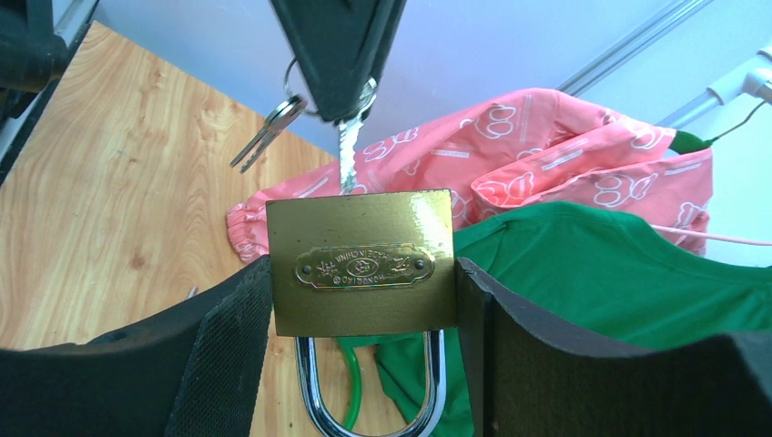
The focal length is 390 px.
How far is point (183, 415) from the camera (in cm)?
7.5
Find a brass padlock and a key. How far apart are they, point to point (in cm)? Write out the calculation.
Brass padlock: at (360, 246), depth ≈ 13.6 cm
Key: at (288, 111), depth ≈ 14.0 cm
Gap across the image ≈ 5.5 cm
Depth gap = 14.0 − 13.6 = 0.4 cm
Total distance = √(gap across the image² + depth gap²) = √(5.5² + 0.4²) = 5.5 cm
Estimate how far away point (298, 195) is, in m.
0.46
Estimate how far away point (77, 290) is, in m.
0.33
